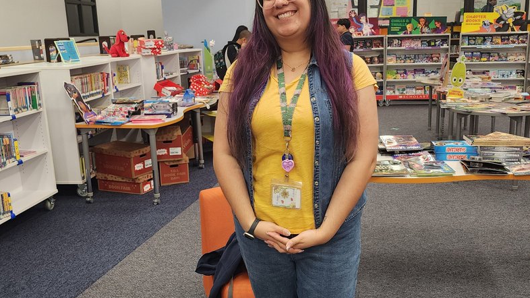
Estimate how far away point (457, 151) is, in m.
3.121
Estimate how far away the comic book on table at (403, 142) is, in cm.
328.2
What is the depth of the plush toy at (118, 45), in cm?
620.9
